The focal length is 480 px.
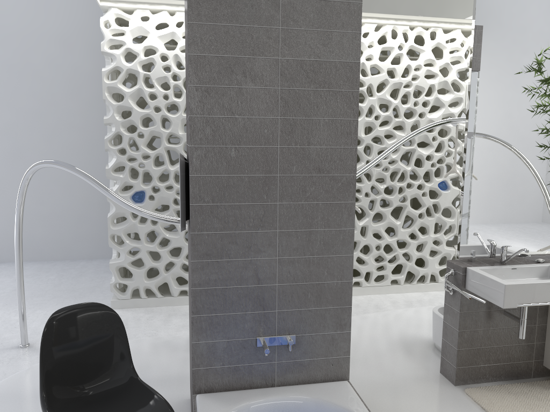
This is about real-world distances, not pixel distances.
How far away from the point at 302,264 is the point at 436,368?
1.88 meters

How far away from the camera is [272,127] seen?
2203mm

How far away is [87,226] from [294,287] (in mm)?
5608

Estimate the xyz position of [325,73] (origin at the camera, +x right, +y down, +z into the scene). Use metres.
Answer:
(0.24, -0.62, 2.22)

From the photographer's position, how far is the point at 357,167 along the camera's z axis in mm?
5445

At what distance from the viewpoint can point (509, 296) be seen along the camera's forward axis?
2822 millimetres

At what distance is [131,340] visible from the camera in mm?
3978

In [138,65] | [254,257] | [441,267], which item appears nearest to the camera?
[254,257]

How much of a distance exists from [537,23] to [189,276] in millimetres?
2796

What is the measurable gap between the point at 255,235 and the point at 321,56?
35.1 inches

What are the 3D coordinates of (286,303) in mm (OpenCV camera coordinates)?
(57, 478, 2338)

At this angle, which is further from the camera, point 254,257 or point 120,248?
point 120,248

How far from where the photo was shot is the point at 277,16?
2138 millimetres

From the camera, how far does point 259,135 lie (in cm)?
220

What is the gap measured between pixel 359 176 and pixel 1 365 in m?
3.40

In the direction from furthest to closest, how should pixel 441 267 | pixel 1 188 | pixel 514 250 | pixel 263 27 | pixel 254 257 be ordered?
pixel 1 188 > pixel 441 267 > pixel 514 250 > pixel 254 257 > pixel 263 27

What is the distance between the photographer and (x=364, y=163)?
5449 millimetres

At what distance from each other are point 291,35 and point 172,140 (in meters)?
5.30

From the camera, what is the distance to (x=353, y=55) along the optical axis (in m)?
2.23

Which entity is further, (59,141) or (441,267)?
(59,141)

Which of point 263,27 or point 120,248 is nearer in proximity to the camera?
point 263,27

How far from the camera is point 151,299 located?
5.19 m

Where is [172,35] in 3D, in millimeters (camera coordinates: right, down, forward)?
(-1054, -1747, 4880)
